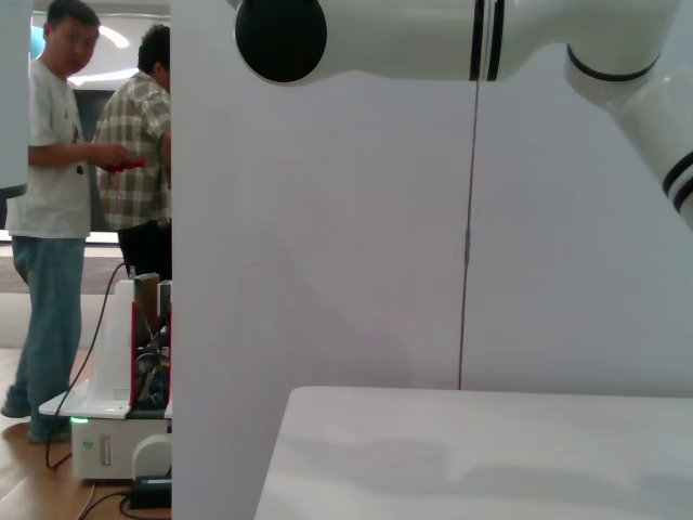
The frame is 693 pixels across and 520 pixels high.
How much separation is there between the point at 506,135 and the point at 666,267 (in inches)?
10.02

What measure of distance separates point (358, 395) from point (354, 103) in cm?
35.2

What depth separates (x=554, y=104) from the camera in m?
0.787

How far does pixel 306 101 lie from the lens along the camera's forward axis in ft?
2.630

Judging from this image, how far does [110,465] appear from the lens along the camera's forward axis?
2.027 metres

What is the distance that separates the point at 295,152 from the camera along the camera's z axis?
810mm

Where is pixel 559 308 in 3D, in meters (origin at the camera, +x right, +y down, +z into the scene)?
(0.257, 0.058, 0.824)

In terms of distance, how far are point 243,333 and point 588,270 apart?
17.36 inches

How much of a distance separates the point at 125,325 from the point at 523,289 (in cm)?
165.8

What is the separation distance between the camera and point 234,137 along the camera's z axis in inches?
31.97

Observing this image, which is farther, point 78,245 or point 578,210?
point 78,245

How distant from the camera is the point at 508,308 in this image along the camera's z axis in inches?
32.55

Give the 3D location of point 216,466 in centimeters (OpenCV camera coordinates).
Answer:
(-18.1, 26.9, 86.7)

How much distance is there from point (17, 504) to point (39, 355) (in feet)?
1.545

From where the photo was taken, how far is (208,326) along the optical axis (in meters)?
0.848

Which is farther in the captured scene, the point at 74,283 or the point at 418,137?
the point at 74,283

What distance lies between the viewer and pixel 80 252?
214.9 cm

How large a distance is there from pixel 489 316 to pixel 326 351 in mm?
213

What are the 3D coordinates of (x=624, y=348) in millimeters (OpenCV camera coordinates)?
(338, 108, 827)

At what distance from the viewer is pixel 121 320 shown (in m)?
2.159

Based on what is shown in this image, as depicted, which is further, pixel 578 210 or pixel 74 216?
pixel 74 216
